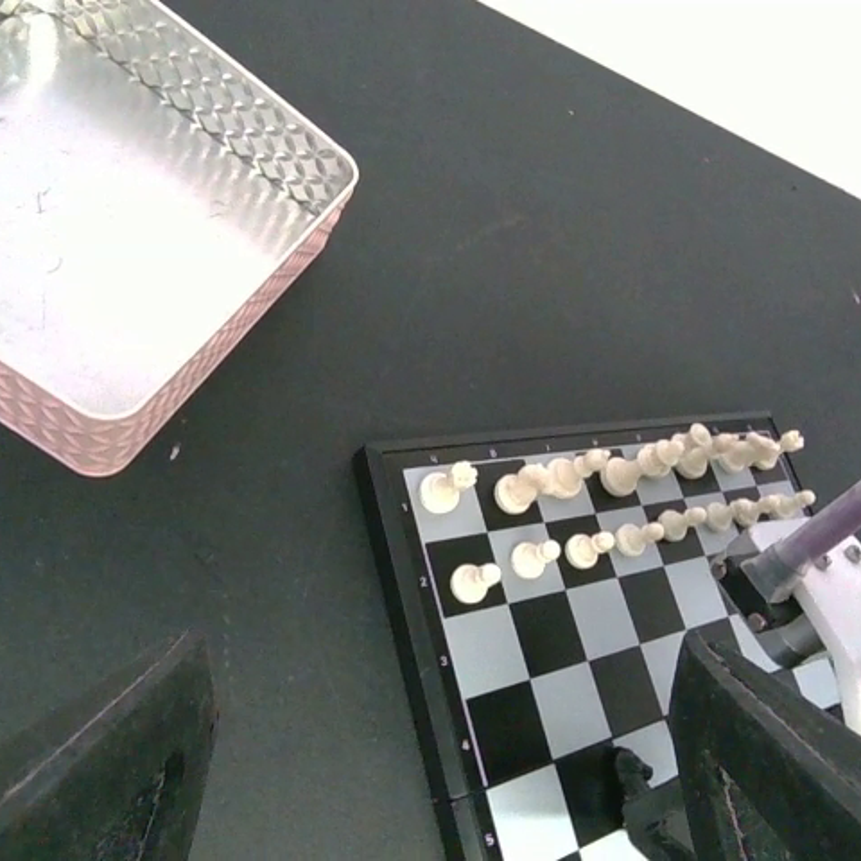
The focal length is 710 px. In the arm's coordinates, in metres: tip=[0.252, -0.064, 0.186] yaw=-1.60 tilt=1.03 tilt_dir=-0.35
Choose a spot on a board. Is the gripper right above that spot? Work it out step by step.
Board: at (544, 677)
Where the gripper would land: (201, 758)
Gap right in the image ~ 0.129 m
Gap up in the image ~ 0.036 m
Image right, in the arm's axes = (cos(yaw), sin(yaw)) = (cos(-1.60), sin(-1.60)) = (-0.029, -1.000)
Image up, in the arm's axes = (-sin(yaw), cos(yaw)) = (1.000, -0.029)
Move = gap right * image right + gap up * image up = 0.129 * (-0.029, -1.000) + 0.036 * (1.000, -0.029) = (0.032, -0.130) m
Target = tip + move = (0.252, -0.064) + (0.032, -0.130) = (0.284, -0.194) m
Length of the move = sqrt(0.032**2 + (-0.130)**2) = 0.134 m
Lined up (within 0.02 m)? 0.134 >= 0.02, so no
